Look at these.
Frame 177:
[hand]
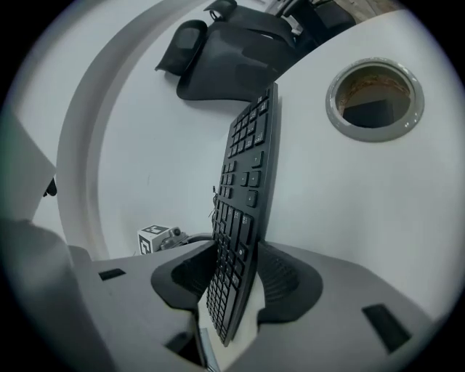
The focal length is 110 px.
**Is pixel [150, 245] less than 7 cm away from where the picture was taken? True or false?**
False

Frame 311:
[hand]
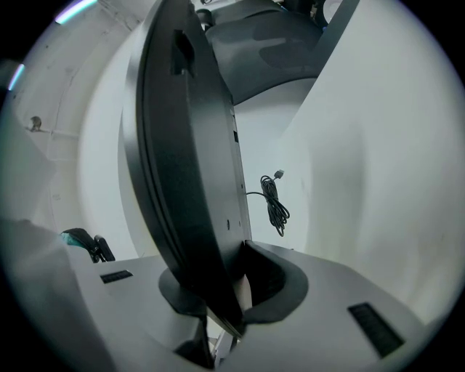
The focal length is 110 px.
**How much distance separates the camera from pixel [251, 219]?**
46 cm

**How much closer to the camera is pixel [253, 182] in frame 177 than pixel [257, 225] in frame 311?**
35 cm

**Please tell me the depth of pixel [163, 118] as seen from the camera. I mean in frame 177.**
42 cm

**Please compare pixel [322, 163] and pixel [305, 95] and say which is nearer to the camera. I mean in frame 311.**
Pixel [322, 163]

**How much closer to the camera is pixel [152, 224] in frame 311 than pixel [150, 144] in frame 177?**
38 cm

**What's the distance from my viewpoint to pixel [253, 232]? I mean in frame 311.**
47 cm

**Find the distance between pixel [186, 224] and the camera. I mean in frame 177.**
53 cm

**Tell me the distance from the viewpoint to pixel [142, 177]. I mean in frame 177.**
43 cm

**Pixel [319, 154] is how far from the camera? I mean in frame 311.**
19 cm

